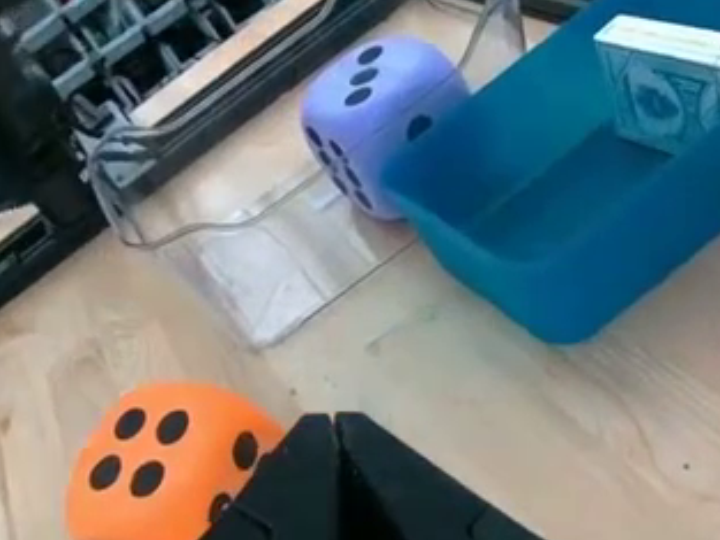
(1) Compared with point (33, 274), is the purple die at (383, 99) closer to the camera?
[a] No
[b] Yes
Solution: b
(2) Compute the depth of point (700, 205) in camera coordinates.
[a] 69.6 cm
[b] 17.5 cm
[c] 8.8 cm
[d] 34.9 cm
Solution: d
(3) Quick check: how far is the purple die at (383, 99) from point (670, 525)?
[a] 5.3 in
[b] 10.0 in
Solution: b
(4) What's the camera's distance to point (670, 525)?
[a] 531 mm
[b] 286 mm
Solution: b
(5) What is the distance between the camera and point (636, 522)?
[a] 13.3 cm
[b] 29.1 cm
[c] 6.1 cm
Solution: b
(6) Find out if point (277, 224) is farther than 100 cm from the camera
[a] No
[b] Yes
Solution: a
